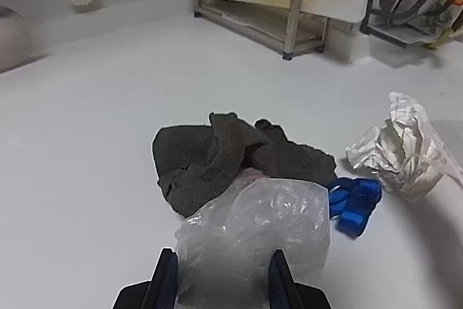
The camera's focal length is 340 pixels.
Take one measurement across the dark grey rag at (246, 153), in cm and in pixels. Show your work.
True size ~ 11.0 cm
Edges: (157, 174), (296, 143)
Apparent size = sqrt((296 - 157)**2 + (174 - 143)**2) = 142 px
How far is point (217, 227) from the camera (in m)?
0.127
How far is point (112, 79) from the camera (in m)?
0.362
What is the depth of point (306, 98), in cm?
35.7
